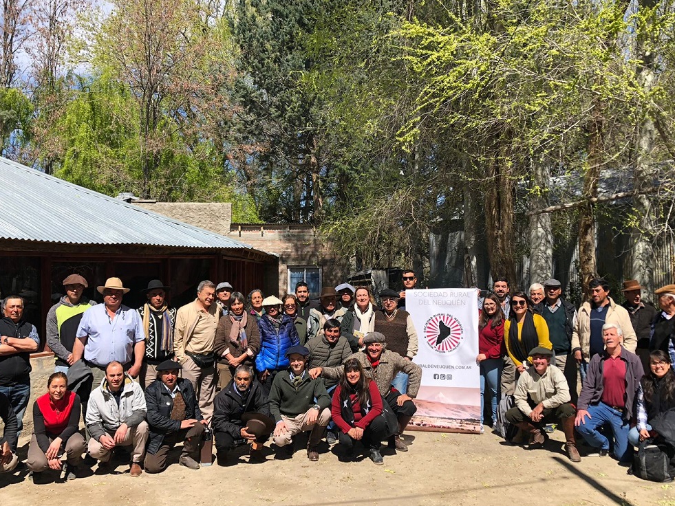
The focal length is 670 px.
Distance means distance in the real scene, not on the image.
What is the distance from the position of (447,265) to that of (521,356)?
45.8ft

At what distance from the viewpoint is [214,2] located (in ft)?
110

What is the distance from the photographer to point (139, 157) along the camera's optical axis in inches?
1136

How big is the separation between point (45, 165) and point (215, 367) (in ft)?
79.4

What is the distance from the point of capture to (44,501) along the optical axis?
5719mm

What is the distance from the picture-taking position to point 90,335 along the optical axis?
6.93 metres

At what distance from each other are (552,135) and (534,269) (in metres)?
5.59

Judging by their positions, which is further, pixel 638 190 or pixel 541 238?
pixel 541 238

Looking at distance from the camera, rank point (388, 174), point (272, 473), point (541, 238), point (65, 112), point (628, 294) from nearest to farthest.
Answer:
point (272, 473) → point (628, 294) → point (541, 238) → point (388, 174) → point (65, 112)

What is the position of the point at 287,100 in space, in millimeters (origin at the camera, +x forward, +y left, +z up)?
(25819, 1931, 5872)

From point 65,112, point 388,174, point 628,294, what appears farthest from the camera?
point 65,112

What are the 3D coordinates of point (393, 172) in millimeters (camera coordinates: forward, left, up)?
(17633, -1471, 2130)

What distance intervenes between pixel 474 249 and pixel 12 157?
67.1ft

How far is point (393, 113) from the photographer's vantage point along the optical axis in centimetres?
1264

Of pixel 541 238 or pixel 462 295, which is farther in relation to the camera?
pixel 541 238

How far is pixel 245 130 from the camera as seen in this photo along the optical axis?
26786 millimetres

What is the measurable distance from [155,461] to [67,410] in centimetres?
96

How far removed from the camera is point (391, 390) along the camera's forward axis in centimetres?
728

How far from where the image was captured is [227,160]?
101 ft

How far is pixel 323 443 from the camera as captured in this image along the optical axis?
7435mm

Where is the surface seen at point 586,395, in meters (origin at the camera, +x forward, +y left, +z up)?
(6.83, -2.54, -1.46)

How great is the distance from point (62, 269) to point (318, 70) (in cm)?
842

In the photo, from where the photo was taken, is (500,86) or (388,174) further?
(388,174)
